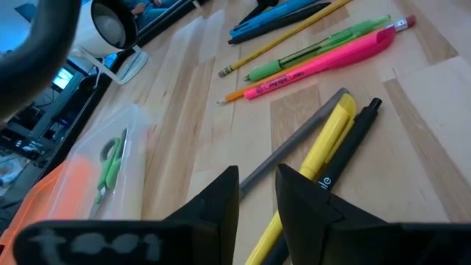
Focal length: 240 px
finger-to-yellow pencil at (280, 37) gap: 21.6cm
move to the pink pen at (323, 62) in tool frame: 6.3cm right; 4.4cm up; 11.6cm forward
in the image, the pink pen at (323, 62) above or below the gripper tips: above
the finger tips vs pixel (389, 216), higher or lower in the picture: higher
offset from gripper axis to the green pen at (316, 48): 6.4cm right; 5.6cm up
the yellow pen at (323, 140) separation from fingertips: 7.0cm
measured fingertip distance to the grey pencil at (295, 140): 8.0cm
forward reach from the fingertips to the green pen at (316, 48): 14.0cm
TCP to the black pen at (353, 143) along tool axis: 4.2cm
